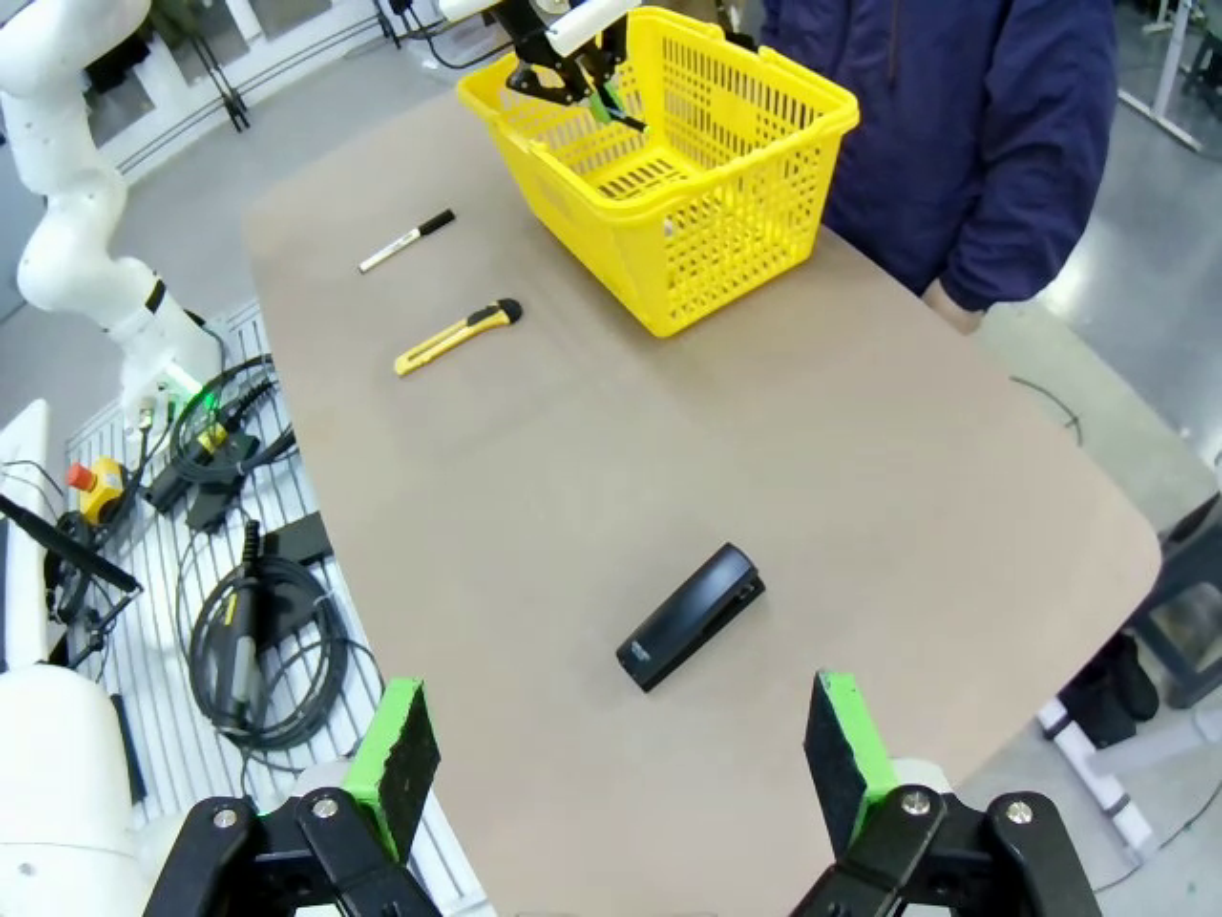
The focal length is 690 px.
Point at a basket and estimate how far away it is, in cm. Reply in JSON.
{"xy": [690, 211], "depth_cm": 51.0}
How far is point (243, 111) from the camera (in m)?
3.265
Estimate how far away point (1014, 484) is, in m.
0.508
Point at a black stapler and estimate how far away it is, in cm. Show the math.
Position in the image: (728, 583)
Edges: (629, 671), (749, 562)
Size in the image = √((749 - 629)² + (671 - 562)²) = 162 px
True size ≈ 11.1 cm
Distance from the camera = focal length · true size / size in the image = 690 · 11.1 / 162 = 47.3 cm
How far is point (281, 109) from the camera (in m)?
3.252
